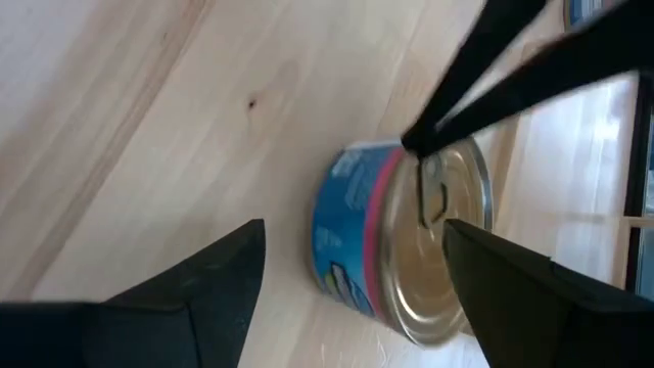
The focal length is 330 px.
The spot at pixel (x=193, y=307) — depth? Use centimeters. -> 6.2cm
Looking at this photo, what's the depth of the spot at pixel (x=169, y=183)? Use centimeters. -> 10.9cm
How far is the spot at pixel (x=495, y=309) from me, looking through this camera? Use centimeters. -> 8.2cm
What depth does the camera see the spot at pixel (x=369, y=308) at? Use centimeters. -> 12.2cm
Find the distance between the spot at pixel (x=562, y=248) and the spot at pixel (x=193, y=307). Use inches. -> 15.1in
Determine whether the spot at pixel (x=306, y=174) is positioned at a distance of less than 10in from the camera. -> Yep
